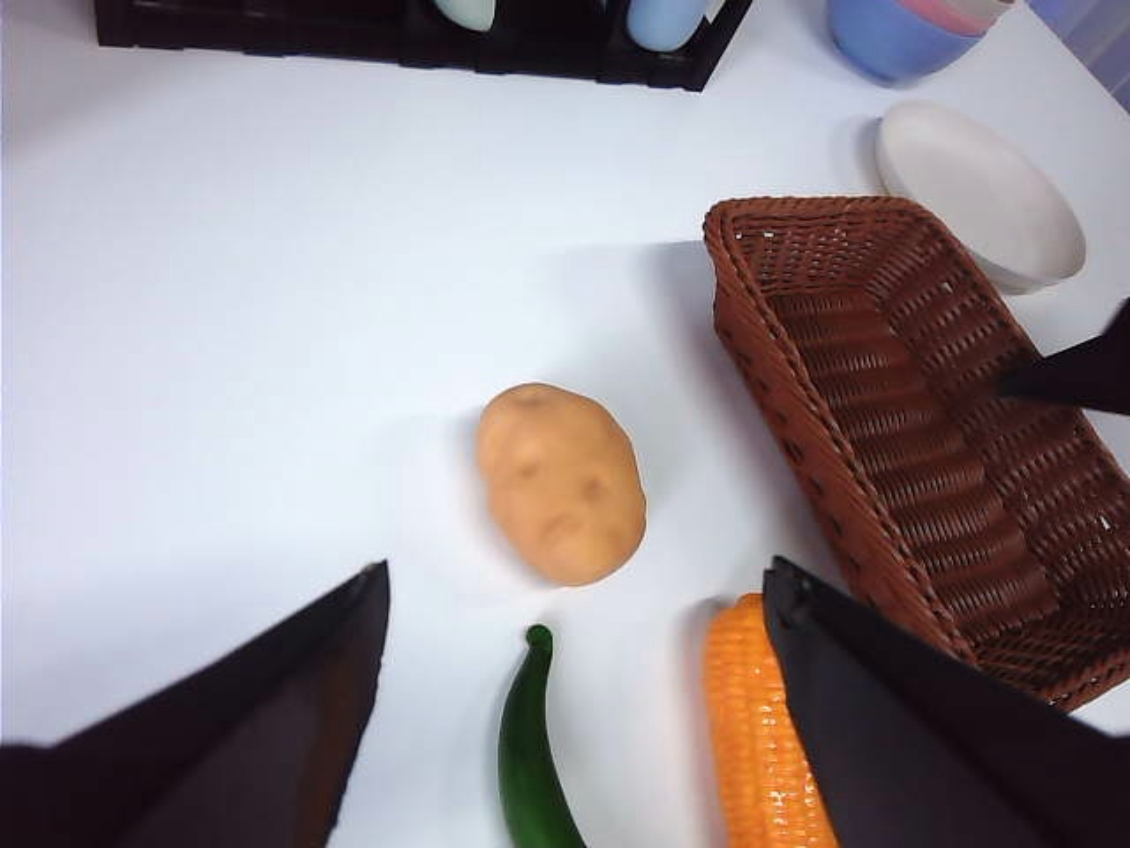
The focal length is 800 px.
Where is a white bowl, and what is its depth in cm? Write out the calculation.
Pixel: (979, 186)
Opposite edges: (883, 116), (1074, 275)
Size in the image = √((1074 - 883)² + (275 - 116)²) = 249 px
Actual size ≈ 19.9 cm
Distance = focal length × actual size / size in the image = 800 × 19.9 / 249 = 63.9 cm
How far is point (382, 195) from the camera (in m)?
0.449
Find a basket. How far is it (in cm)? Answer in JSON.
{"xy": [883, 405], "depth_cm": 47.8}
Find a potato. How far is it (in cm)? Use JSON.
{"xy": [560, 481], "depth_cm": 31.3}
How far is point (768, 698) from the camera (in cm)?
30.6
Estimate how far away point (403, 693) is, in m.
0.316
